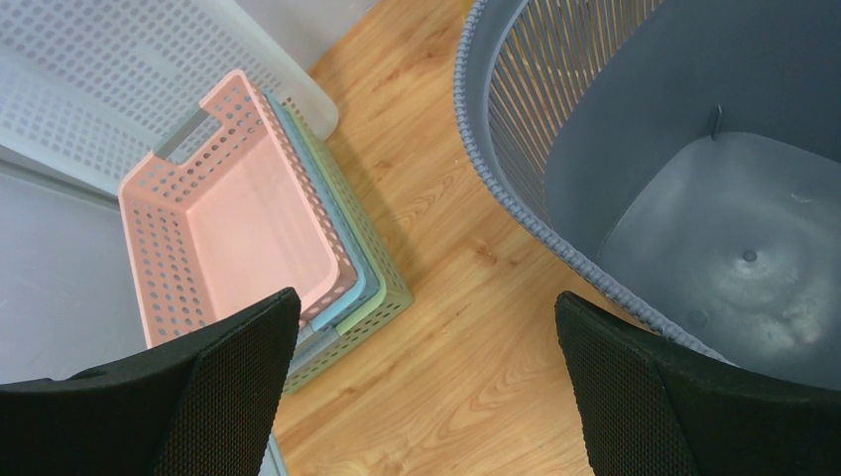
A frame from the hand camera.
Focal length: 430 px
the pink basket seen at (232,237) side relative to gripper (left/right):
left
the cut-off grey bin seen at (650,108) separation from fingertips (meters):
0.256
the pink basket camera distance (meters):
0.510
